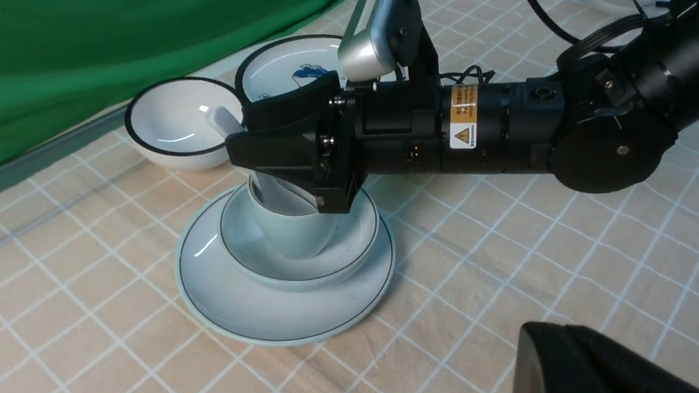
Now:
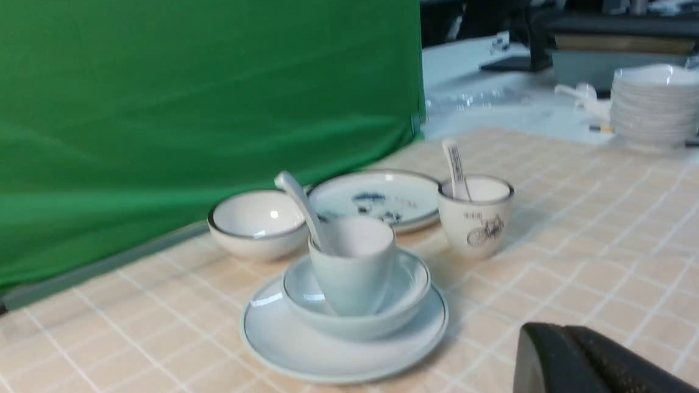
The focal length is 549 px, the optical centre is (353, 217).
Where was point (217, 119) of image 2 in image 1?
out of view
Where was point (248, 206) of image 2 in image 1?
[171, 101]
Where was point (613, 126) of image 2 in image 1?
out of view
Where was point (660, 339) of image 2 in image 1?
[598, 277]
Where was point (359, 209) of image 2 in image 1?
hidden
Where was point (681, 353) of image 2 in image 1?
[617, 297]
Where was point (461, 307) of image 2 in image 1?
[407, 236]
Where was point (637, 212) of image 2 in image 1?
hidden
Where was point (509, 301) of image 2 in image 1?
[457, 228]
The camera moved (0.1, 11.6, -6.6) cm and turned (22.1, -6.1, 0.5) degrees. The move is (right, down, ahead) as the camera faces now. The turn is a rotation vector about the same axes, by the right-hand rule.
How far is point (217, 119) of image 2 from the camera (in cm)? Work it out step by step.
Same point in image 1: out of view, so can't triangulate
Estimated depth ≈ 68.9 cm
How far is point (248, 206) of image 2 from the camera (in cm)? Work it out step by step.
Same point in image 1: (171, 101)
Lens distortion: small
Corrected for the turn = (171, 101) rotated by (-22.1, 6.1, -0.5) degrees = (235, 317)
Parallax in y = 317 − 206 = 111 px
Pixels from centre = 317 − 217 = 100 px
Depth = (focal length × move down − pixels from centre × move ahead) / parallax = (549 × 11.6 − 100 × (-6.6)) / 111 = (6368.4 − (-660)) / 111 = 7028.4 / 111 = 63.3 cm
